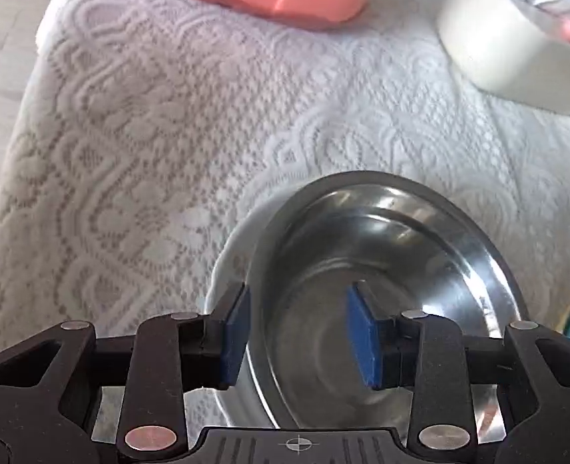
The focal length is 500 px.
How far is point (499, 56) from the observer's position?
43.0 centimetres

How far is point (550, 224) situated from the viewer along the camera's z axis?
0.42 m

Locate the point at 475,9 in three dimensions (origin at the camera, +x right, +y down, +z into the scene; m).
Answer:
(0.186, -0.213, 0.426)

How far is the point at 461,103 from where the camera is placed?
17.73 inches

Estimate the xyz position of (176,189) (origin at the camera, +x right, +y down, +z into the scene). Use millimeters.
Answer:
(-61, -24, 277)

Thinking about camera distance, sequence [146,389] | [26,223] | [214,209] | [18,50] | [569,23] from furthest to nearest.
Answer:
[18,50] > [569,23] > [214,209] > [26,223] > [146,389]

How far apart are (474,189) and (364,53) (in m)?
0.15

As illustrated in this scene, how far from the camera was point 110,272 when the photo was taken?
0.24 m

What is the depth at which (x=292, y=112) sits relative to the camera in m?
0.34

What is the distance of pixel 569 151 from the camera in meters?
0.51

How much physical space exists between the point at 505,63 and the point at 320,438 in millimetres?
466

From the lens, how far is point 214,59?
1.100ft

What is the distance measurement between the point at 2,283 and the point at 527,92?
0.51 meters

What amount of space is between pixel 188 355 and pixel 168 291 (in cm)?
15.1

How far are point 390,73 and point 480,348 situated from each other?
1.210ft

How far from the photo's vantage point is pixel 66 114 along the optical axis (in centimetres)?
26.3

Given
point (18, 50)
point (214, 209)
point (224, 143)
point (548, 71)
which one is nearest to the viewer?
point (214, 209)

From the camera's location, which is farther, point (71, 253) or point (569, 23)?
point (569, 23)

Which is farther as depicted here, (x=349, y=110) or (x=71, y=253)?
(x=349, y=110)

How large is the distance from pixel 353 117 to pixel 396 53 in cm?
11.9

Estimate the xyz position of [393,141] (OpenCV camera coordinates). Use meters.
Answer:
(0.084, -0.069, 0.376)

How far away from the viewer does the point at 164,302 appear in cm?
24.2

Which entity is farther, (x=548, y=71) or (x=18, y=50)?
(x=18, y=50)
